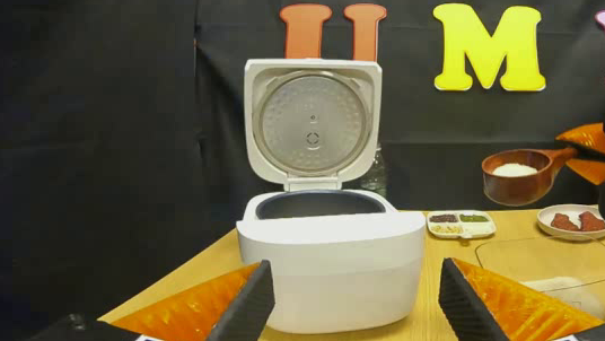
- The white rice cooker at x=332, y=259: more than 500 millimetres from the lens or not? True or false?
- false
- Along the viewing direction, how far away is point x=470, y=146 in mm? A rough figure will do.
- 943 millimetres
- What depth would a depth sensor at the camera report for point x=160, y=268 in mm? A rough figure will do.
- 1009 millimetres
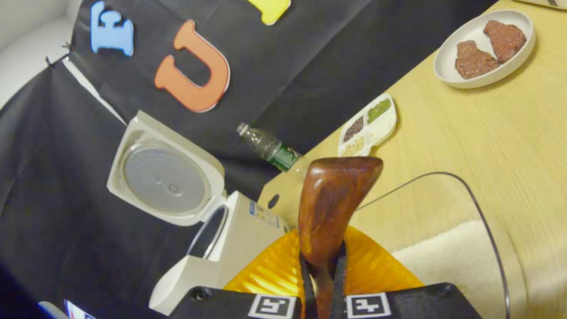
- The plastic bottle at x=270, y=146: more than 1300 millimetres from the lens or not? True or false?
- false
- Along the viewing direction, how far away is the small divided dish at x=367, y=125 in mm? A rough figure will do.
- 509 millimetres
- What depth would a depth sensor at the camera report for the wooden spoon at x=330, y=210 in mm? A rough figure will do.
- 98 millimetres
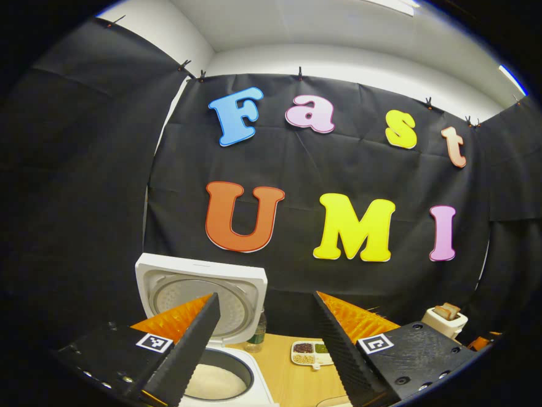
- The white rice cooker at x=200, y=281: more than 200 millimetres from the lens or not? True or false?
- true
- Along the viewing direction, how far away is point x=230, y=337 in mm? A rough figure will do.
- 338 millimetres
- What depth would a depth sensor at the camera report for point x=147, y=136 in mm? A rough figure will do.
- 713 millimetres
